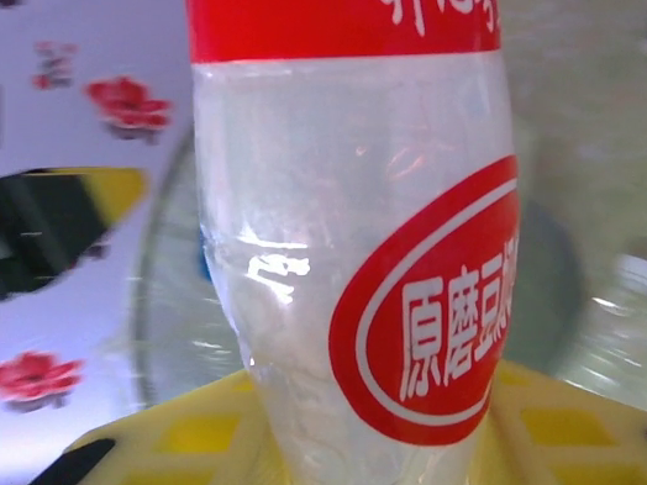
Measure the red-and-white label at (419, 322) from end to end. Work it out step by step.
Actual size ≈ 3.5 cm
Opposite edges: (390, 435), (456, 185)
Size in pixels = sqrt((456 - 390)^2 + (435 - 185)^2) = 259 px
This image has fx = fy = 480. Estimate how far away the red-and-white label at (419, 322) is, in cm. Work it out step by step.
Depth = focal length * actual size / size in pixels = 480 * 3.5 / 259 = 6.5 cm
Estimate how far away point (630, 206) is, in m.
0.408
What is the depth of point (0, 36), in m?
0.575
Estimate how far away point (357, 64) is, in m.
0.061
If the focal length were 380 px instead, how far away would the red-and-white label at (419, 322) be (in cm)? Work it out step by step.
Depth = focal length * actual size / size in pixels = 380 * 3.5 / 259 = 5.1 cm
